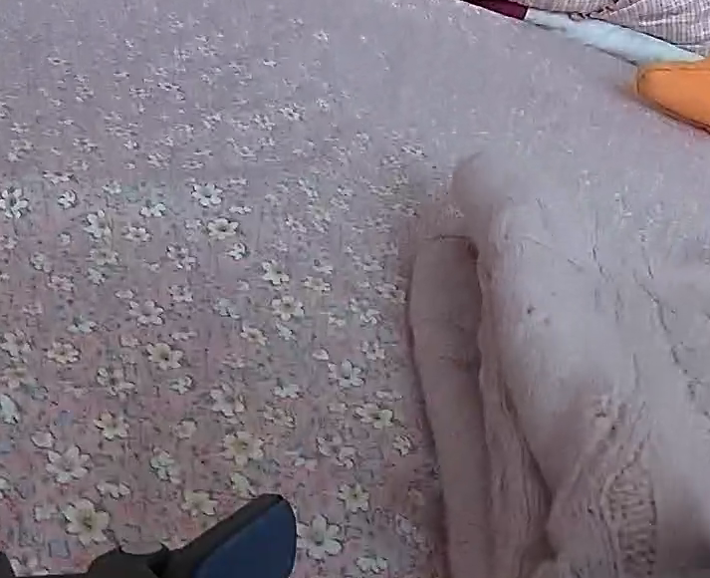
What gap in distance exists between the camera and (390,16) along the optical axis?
0.638 metres

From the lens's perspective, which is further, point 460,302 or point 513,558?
point 460,302

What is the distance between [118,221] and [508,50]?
0.498 m

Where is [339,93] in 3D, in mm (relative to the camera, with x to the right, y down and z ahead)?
(-12, -120, 453)

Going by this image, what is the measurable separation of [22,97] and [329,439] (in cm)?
25.5

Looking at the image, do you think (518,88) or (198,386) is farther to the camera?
(518,88)

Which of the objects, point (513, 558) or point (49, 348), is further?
point (49, 348)

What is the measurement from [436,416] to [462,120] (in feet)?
0.943

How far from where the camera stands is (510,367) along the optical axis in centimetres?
20.1

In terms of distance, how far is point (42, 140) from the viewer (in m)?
0.321

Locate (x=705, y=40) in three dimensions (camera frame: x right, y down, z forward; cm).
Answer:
(43.2, -32.6, 84.4)

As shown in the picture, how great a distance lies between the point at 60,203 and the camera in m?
0.275

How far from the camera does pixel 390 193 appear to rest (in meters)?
0.362

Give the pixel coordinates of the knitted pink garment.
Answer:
[654, 357]

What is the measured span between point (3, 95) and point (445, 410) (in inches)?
10.92

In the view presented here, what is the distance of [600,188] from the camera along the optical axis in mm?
451

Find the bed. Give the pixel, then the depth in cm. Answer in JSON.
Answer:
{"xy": [7, 207], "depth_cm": 26.6}

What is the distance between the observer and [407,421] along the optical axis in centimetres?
23.6

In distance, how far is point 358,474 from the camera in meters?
0.211
